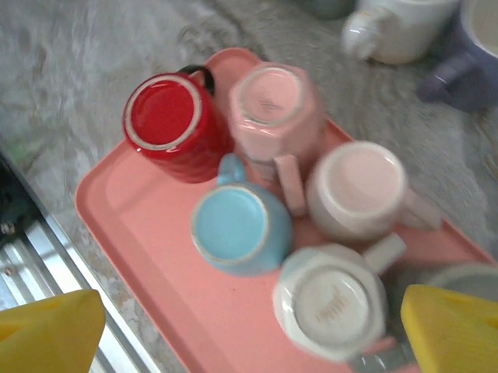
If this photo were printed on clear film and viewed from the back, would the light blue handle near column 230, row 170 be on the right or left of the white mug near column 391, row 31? Right
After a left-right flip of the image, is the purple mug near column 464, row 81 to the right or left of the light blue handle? Left
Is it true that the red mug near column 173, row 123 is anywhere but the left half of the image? No
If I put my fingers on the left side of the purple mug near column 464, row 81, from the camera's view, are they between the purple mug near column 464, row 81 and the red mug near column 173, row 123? Yes
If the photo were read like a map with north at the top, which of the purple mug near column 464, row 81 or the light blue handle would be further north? The purple mug
